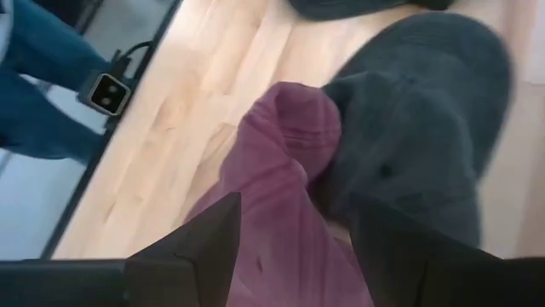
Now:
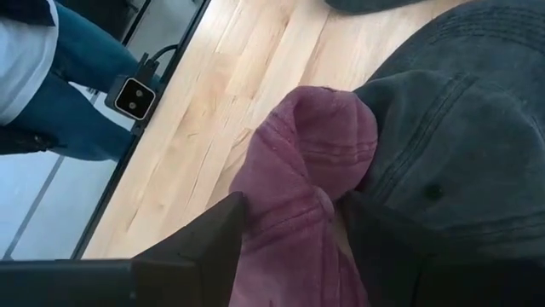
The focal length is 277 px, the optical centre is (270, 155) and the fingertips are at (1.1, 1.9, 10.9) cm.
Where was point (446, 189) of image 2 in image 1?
[396, 169]
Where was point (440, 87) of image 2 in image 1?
[390, 85]
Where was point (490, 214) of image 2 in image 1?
[429, 187]
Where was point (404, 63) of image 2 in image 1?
[360, 65]
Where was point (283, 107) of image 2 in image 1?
[267, 98]
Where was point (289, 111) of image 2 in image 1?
[271, 101]
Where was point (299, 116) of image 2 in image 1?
[278, 106]
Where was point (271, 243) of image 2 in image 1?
[260, 203]
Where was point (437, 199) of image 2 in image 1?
[389, 177]
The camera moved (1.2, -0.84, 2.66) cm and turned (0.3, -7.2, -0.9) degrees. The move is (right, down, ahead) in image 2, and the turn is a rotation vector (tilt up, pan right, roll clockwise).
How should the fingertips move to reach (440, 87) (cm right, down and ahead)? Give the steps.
Match in image 1: (390, 85)
Lens distortion: small
With the camera's turn undone = (390, 85) rotated by (-0.3, 7.2, 0.9) degrees = (435, 84)
Shift in x = 435 - 440 = -5 px, too small to triangulate
Depth by eye: about 17.0 cm
Right of the camera: about 10.6 cm
Down from the camera: about -4.2 cm
Offset = (right, down, depth) - fingertips = (10.6, -4.2, 17.0) - (1.1, 1.9, 10.9) = (9.5, -6.1, 6.1) cm
Would closing now pinch that exact spot? no
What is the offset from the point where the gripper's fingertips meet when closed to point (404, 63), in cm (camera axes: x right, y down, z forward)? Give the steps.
Match in image 1: (360, 65)
Lens distortion: small
With the camera's turn undone = (360, 65) rotated by (-0.3, 7.2, 0.9) degrees = (402, 64)
Shift in x = 402 - 404 = -2 px, too small to triangulate
Depth by eye: about 22.1 cm
Right of the camera = (x - centre x) * depth / focal length = (404 - 270) * 22.1 / 277 = 10.7 cm
Down from the camera = (y - centre y) * depth / focal length = (63 - 155) * 22.1 / 277 = -7.3 cm
Offset = (right, down, depth) - fingertips = (10.7, -7.3, 22.1) - (1.1, 1.9, 10.9) = (9.6, -9.2, 11.2) cm
Would closing now pinch that exact spot? no
